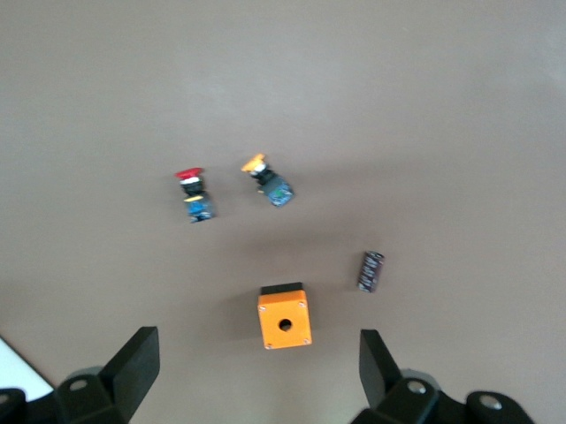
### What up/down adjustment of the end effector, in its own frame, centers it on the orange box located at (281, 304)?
120 millimeters down

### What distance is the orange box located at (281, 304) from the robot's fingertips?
366 millimeters

